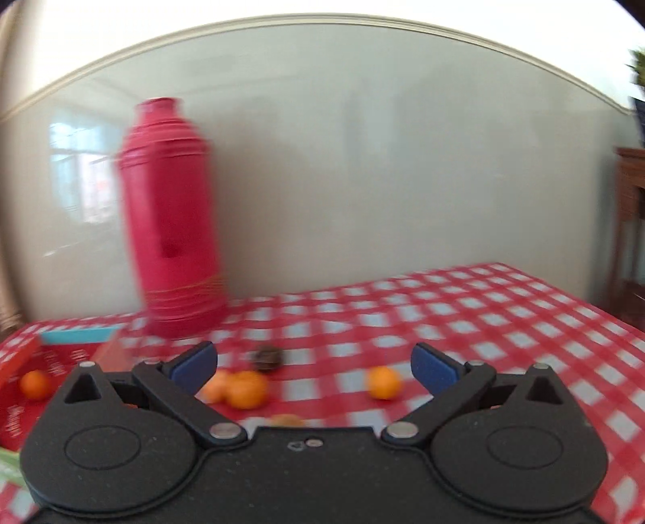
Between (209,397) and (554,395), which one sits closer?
(554,395)

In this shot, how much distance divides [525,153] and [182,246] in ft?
2.47

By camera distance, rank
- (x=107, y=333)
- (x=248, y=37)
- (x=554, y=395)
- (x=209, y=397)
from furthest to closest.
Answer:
(x=248, y=37) > (x=107, y=333) > (x=209, y=397) > (x=554, y=395)

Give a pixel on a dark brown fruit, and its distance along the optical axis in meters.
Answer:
(267, 358), 0.320 meters

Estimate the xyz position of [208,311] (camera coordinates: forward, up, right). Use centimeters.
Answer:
(42.0, -5.5, -15.8)

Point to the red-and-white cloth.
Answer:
(504, 322)

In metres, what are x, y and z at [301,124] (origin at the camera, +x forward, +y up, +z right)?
(0.490, 0.268, -0.026)

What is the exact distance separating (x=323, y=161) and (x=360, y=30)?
300 mm

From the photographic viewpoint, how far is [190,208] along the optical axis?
378mm

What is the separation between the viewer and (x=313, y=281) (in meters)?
0.57

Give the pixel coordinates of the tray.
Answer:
[24, 371]

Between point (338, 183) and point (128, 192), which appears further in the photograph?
point (338, 183)

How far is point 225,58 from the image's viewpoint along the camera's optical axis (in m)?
0.43

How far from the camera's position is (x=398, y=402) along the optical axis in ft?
0.84

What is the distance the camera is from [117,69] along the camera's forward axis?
1.309ft

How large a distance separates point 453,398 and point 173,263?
0.39 metres

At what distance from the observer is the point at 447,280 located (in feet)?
1.73

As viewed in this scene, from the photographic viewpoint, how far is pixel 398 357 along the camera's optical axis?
0.32m

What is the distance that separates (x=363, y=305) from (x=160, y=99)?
44.6 centimetres

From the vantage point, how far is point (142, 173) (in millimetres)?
332

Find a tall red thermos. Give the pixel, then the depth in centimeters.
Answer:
[173,225], 36.1 centimeters
